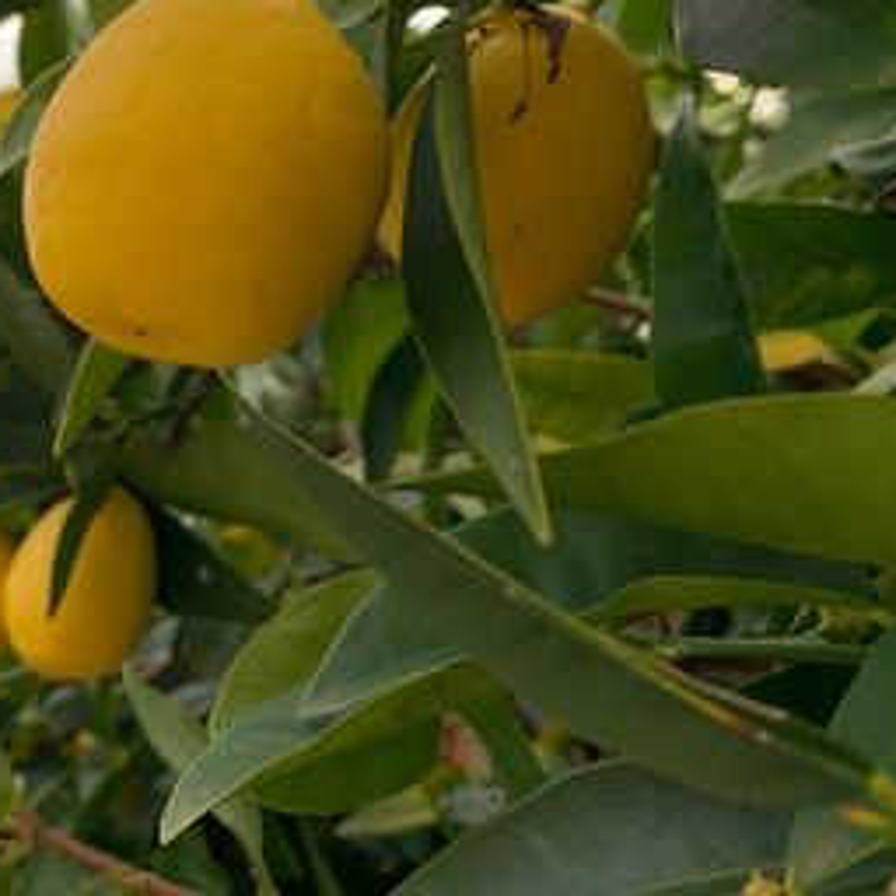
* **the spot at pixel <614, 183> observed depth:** 53.5 centimetres
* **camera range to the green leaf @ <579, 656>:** 39.3 centimetres
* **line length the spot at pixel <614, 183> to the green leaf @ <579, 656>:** 16.1 centimetres
